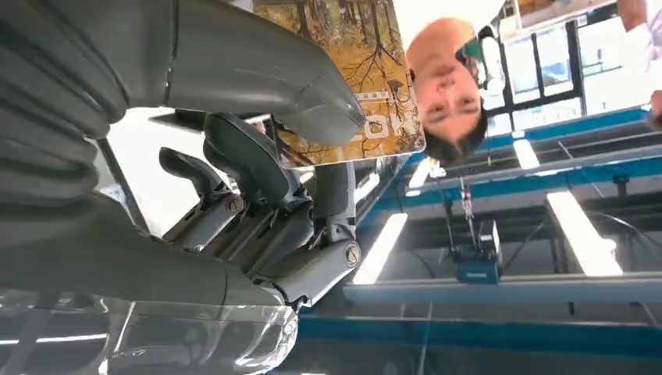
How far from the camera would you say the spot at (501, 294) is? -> around 219.6 cm
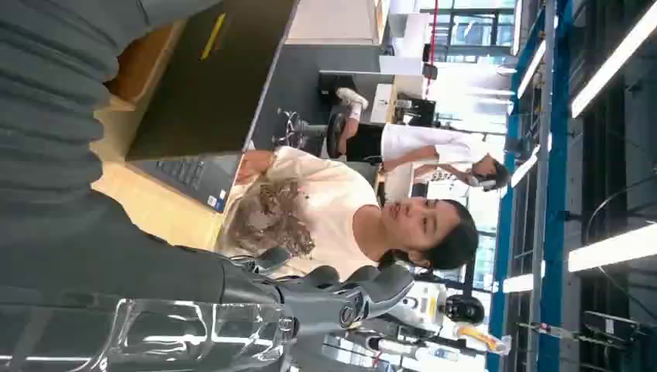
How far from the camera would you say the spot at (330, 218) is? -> around 100.5 cm
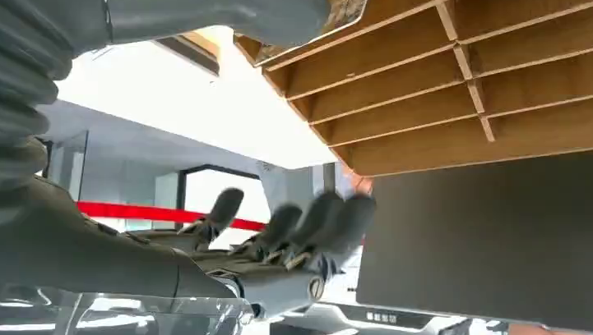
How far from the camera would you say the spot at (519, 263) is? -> around 24.2 cm
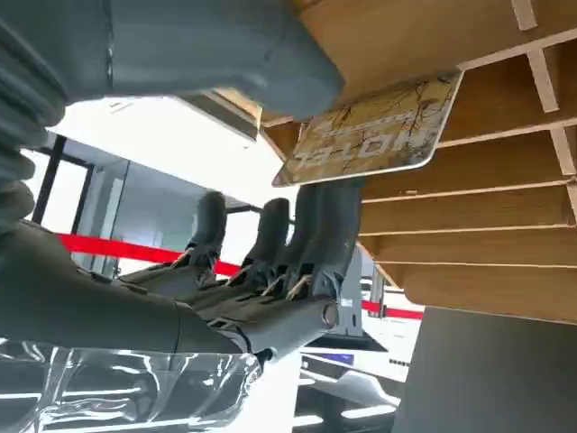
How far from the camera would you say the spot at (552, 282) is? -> around 17.7 cm
